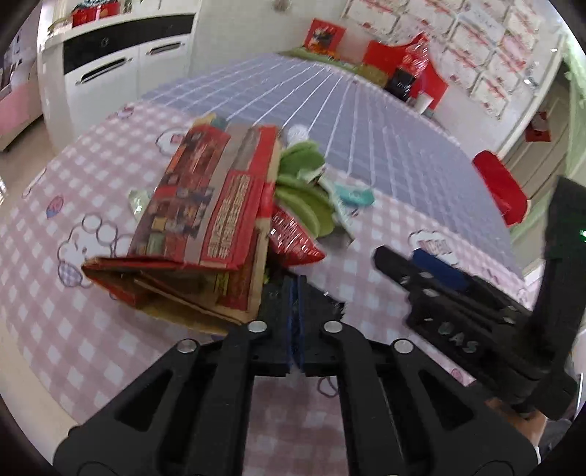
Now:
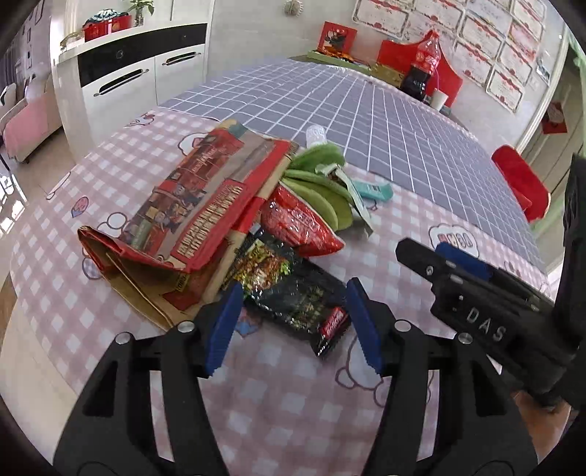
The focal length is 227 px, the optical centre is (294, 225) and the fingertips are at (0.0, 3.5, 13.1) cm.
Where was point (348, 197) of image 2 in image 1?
[329, 204]
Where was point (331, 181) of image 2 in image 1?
[312, 187]
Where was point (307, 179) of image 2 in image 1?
[288, 185]
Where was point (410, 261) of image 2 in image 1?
[388, 270]
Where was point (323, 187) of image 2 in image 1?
[304, 193]
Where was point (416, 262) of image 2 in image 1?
[393, 271]
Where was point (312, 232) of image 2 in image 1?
[292, 240]
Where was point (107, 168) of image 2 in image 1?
[83, 164]
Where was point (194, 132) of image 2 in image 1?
[173, 127]
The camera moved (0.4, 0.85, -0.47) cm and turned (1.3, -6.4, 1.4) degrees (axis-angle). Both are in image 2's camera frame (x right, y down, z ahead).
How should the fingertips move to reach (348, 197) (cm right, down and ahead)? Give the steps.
Same point in image 1: (329, 204)
Lens distortion: small
With the camera's turn undone = (329, 204) rotated by (-1.3, 6.4, -1.4) degrees = (355, 208)
Parallax in y = 208 - 197 = 11 px
Pixels from centre = 208 - 225 = -17 px
Depth = (focal length * move down - pixels from centre * move ahead) / parallax = (227 * 0.85 - (-17) * (-0.47)) / 11 = (192.95 - 7.99) / 11 = 184.96 / 11 = 16.8 cm
Right of the camera = (x - centre x) * depth / focal length = (348 - 294) * 16.8 / 227 = 4.0 cm
Down from the camera = (y - centre y) * depth / focal length = (197 - 225) * 16.8 / 227 = -2.1 cm
From the fingertips = (right, down, depth) - fingertips = (4.0, -2.1, 16.8) - (0.0, 3.5, 13.1) = (4.0, -5.6, 3.7) cm
Is that point where the fingertips would close? no
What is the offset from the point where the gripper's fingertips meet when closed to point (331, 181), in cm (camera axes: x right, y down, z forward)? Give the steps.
Same point in image 1: (312, 187)
Lens distortion: small
With the camera's turn undone = (312, 187) rotated by (-1.3, 6.4, -1.4) degrees = (337, 191)
Parallax in y = 191 - 181 = 10 px
Pixels from centre = 191 - 225 = -34 px
Depth = (focal length * move down - pixels from centre * move ahead) / parallax = (227 * 0.85 - (-34) * (-0.47)) / 10 = (192.95 - 15.98) / 10 = 176.97 / 10 = 17.7 cm
Right of the camera: about 2.9 cm
Down from the camera: about -3.6 cm
From the fingertips = (right, down, depth) - fingertips = (2.9, -3.6, 17.7) - (0.0, 3.5, 13.1) = (2.9, -7.1, 4.6) cm
Is that point where the fingertips would close? no
